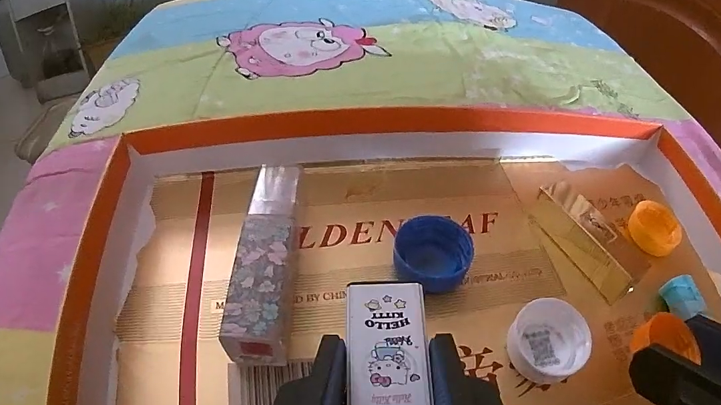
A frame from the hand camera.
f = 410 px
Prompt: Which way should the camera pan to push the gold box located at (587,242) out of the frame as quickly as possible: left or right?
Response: left

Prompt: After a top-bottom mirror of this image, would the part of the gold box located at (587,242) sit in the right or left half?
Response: right

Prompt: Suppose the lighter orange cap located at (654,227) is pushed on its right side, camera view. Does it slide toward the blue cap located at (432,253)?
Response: yes

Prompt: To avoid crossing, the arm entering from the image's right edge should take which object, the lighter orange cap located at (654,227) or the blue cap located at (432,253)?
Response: the lighter orange cap

